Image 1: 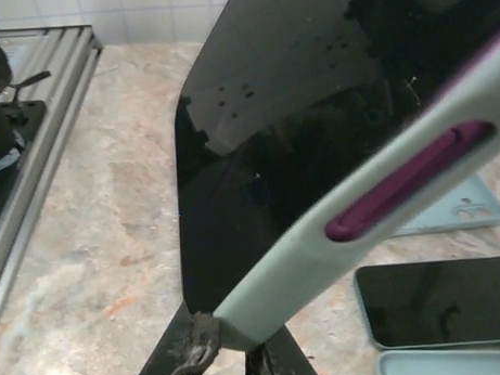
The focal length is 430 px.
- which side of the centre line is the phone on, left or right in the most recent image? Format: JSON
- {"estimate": "right"}
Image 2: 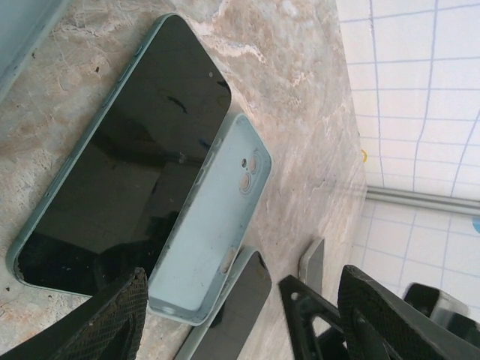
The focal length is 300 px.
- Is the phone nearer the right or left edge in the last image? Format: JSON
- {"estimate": "left"}
